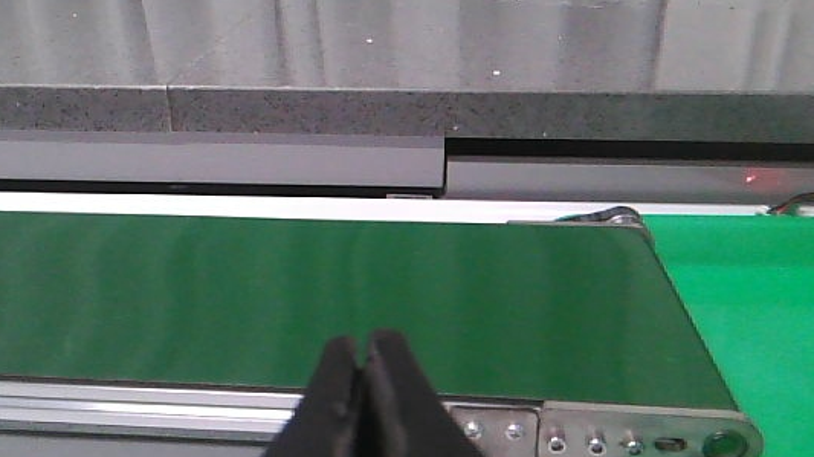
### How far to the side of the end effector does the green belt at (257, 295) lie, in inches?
Left: 2.1 in

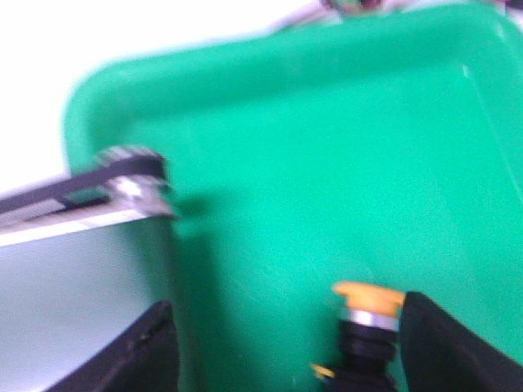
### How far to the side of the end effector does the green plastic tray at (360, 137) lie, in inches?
Right: 1.6 in

